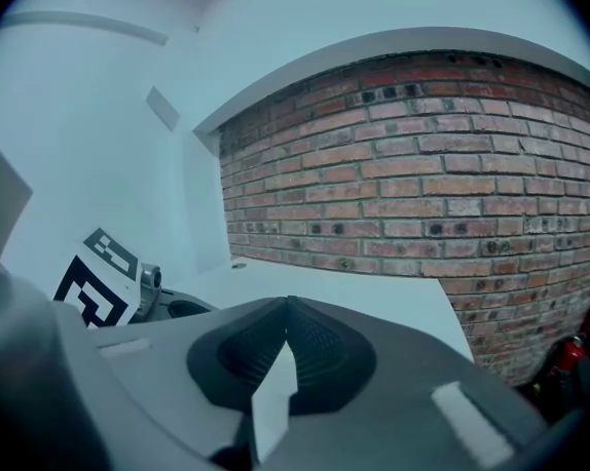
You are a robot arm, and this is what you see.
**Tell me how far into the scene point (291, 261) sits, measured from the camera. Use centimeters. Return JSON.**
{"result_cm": 61.1}

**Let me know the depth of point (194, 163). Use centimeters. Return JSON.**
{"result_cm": 61.6}

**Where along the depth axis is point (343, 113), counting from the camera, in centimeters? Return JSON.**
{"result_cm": 39.7}

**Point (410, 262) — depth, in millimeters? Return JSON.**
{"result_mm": 401}

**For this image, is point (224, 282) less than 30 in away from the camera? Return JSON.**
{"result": true}

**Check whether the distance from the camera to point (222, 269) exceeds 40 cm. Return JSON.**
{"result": true}

